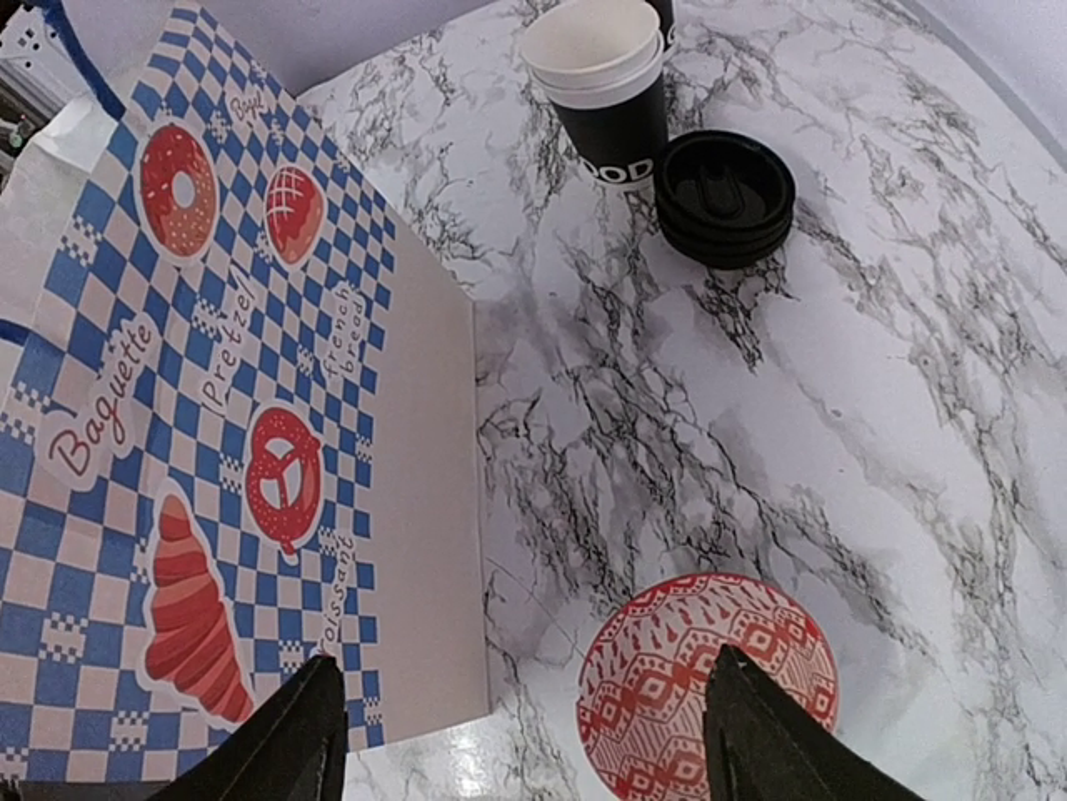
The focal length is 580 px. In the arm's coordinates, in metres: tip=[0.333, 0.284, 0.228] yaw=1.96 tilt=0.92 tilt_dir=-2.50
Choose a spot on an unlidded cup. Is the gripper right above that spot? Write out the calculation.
Unlidded cup: pixel (594, 50)
Spot straight below the gripper: (645, 655)
Error right in the image ≈ 0.019 m (measured in the arm's xy plane; from this camera angle, the point appears left of the landing spot)
Error up in the image ≈ 0.311 m
Image right, in the arm's axes = (cos(yaw), sin(yaw)) = (cos(1.96), sin(1.96)) = (-0.379, 0.925)
Image up, in the arm's axes = (-sin(yaw), cos(yaw)) = (-0.925, -0.379)
Move = error right × image right + error up × image up = 0.019 × (-0.379, 0.925) + 0.311 × (-0.925, -0.379) = (-0.295, -0.100) m
Target = tip + move = (0.333, 0.284) + (-0.295, -0.100) = (0.038, 0.184) m
Length of the move = √((-0.295)² + (-0.100)²) = 0.311 m
Lined up (within 0.02 m)? 0.311 ≥ 0.02, so no
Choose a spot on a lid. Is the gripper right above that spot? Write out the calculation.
Lid: pixel (724, 187)
Spot straight below the gripper: (645, 655)
Error right in the image ≈ 0.081 m
Error up in the image ≈ 0.269 m
Image right, in the arm's axes = (cos(yaw), sin(yaw)) = (cos(1.96), sin(1.96)) = (-0.379, 0.925)
Image up, in the arm's axes = (-sin(yaw), cos(yaw)) = (-0.925, -0.379)
Move = error right × image right + error up × image up = 0.081 × (-0.379, 0.925) + 0.269 × (-0.925, -0.379) = (-0.280, -0.027) m
Target = tip + move = (0.333, 0.284) + (-0.280, -0.027) = (0.053, 0.257) m
Length of the move = √((-0.280)² + (-0.027)²) = 0.281 m
Lined up (within 0.02 m)? 0.281 ≥ 0.02, so no
